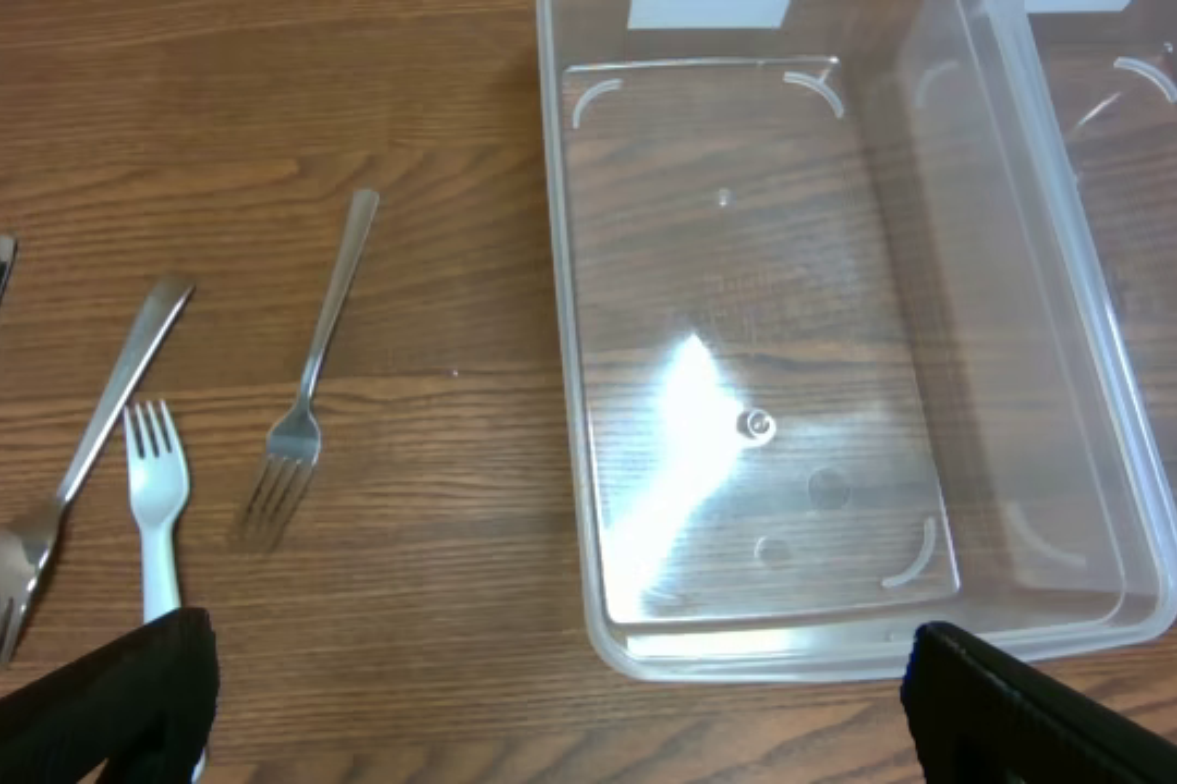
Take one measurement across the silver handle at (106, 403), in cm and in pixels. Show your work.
Actual span ≈ 10.8 cm
Opposite edges: (59, 487), (179, 277)
Span in pixels = √((179 - 59)² + (487 - 277)²) = 242 px
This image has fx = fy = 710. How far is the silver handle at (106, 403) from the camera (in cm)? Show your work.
Distance from the camera = focal length × actual span / span in pixels = 710 × 10.8 / 242 = 31.7 cm
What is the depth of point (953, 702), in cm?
8.4
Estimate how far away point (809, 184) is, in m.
0.366
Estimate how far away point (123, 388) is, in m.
0.323
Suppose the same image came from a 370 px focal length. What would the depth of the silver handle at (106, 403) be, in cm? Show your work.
Distance from the camera = focal length × actual span / span in pixels = 370 × 10.8 / 242 = 16.5 cm
